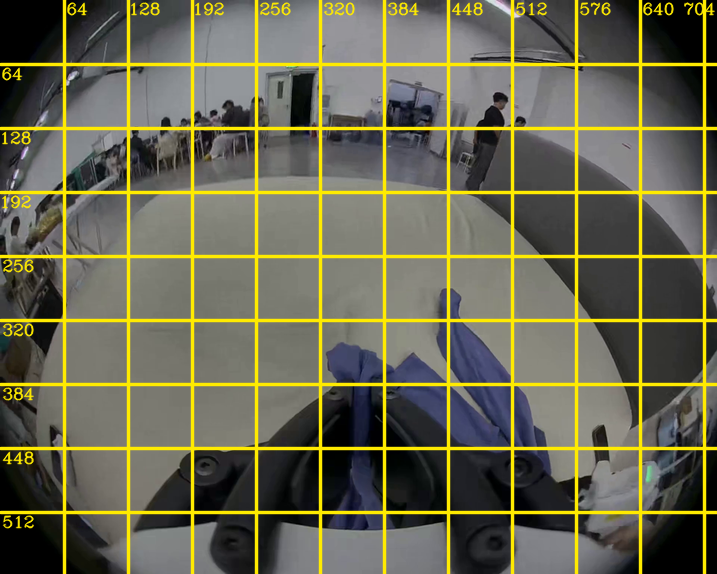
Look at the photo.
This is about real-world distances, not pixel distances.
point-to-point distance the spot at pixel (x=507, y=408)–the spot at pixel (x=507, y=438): 5.1 in
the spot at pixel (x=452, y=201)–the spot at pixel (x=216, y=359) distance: 45.2 in
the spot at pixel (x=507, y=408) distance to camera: 10.9 in
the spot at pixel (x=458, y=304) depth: 17.4 in
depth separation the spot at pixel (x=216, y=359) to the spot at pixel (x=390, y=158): 145.7 in
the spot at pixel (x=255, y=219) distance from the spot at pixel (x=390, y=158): 171.3 in
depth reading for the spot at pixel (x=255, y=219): 25.1 in
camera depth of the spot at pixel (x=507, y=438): 7.0 in
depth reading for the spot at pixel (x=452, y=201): 38.4 in
